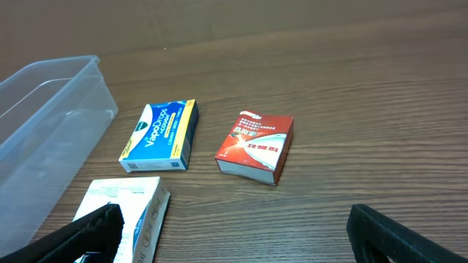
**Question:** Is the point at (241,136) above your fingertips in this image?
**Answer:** Yes.

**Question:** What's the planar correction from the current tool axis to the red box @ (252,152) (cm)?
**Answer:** 2.2 cm to the right, 6.2 cm down.

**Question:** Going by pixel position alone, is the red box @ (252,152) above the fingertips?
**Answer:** Yes.

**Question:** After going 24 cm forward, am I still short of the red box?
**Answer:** No.

